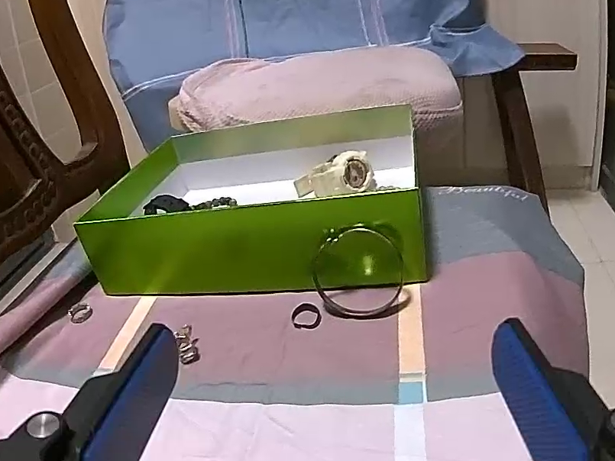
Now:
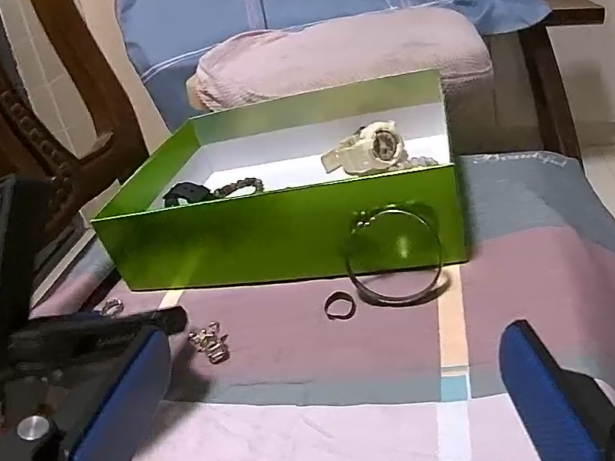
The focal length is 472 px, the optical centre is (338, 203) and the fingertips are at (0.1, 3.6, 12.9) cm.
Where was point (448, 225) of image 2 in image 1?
[410, 246]
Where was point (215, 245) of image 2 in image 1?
[190, 255]
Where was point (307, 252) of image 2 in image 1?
[277, 265]
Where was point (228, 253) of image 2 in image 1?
[202, 263]
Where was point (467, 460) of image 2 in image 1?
[421, 457]
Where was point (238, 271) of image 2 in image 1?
[211, 280]
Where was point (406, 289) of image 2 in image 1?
[369, 304]
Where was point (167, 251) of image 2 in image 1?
[144, 258]
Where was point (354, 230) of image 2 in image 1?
[322, 246]
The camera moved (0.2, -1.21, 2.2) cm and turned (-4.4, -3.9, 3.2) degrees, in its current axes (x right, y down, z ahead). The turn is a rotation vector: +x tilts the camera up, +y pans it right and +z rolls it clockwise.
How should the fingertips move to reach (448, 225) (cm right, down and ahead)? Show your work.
Same point in image 1: (410, 246)
Lens distortion: small
Without the rotation = (410, 246) rotated by (4.4, 3.9, -3.2) degrees = (444, 205)
Shift in y = 205 - 225 = -20 px
Pixels from centre = 205 - 203 = 2 px
Depth = (focal length * move down - pixels from centre * move ahead) / shift = (472 * (-1.21) - 2 * 2.2) / (-20) = (-571.12 - 4.4) / (-20) = -575.52 / (-20) = 28.8 cm
Right of the camera = (x - centre x) * depth / focal length = (448 - 338) * 28.8 / 472 = 6.7 cm
Down from the camera = (y - centre y) * depth / focal length = (225 - 203) * 28.8 / 472 = 1.3 cm
Offset = (right, down, depth) - fingertips = (6.7, 1.3, 28.8) - (0.1, 3.6, 12.9) = (6.6, -2.3, 15.9) cm
Is that point where the fingertips would close? no
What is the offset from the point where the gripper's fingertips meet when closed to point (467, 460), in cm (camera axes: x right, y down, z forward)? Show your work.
Same point in image 1: (421, 457)
Lens distortion: too large to triangulate
Estimated depth ≈ 18.4 cm
Right of the camera ≈ 5.8 cm
Down from the camera ≈ 11.6 cm
Offset = (right, down, depth) - fingertips = (5.8, 11.6, 18.4) - (0.1, 3.6, 12.9) = (5.7, 8.0, 5.5) cm
Is that point where the fingertips would close? no
